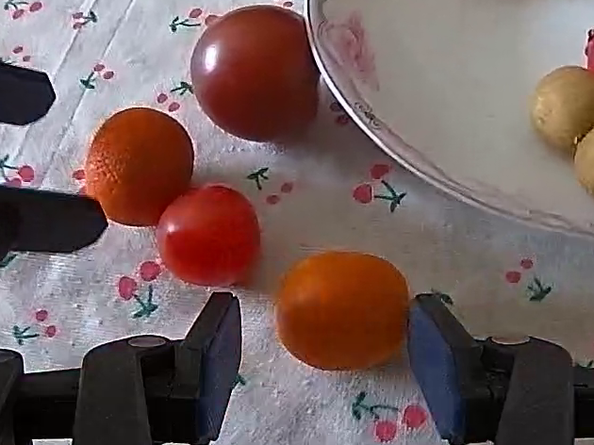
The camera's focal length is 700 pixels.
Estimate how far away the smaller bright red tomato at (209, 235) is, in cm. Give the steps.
True size ≈ 2.8 cm
Edges: (156, 235), (259, 235)
Size in the image = 259 − 156 = 103 px
Depth = focal length × true size / size in the image = 700 × 2.8 / 103 = 19.0 cm
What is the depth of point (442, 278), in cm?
19.2
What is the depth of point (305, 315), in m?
0.164
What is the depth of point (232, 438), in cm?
16.8
